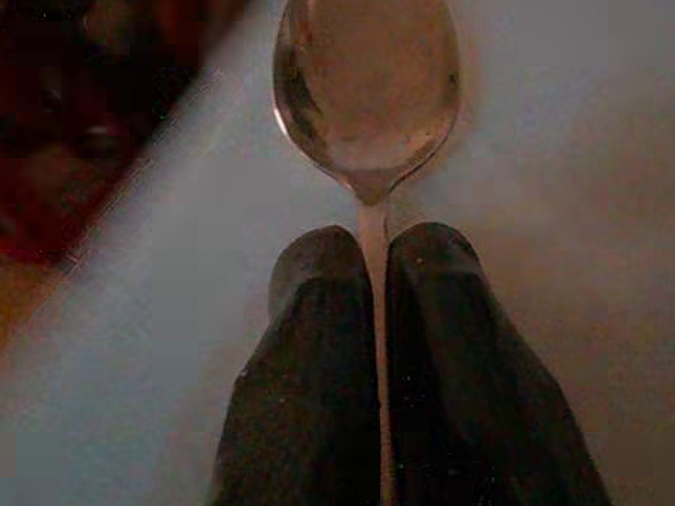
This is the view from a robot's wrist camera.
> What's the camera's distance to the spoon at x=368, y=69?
Roughly 11.7 cm.
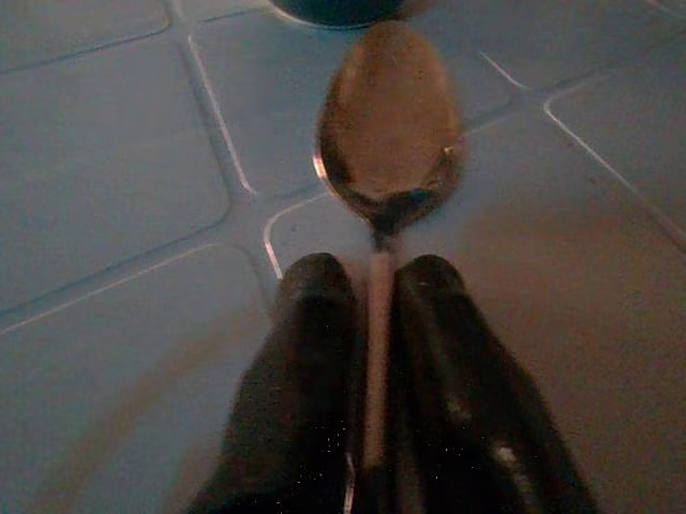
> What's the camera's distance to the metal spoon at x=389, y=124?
Roughly 12.8 cm.
